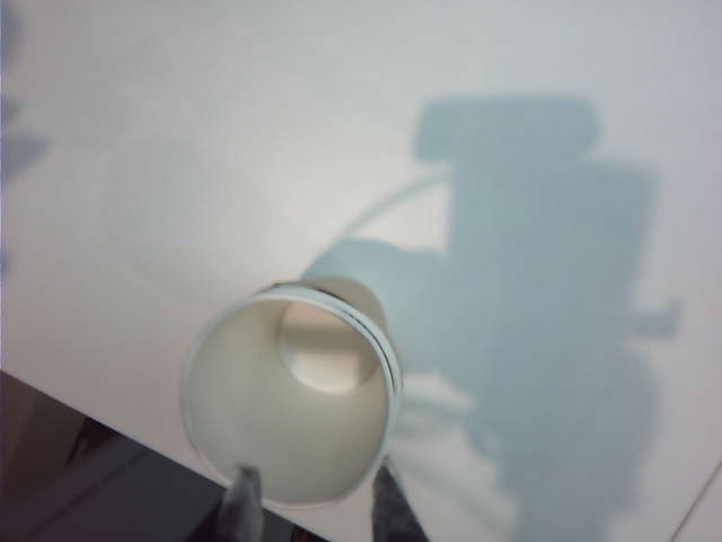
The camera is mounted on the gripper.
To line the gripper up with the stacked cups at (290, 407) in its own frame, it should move 30 millimeters left and 104 millimeters down.
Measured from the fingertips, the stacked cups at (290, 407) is 156 millimeters away.
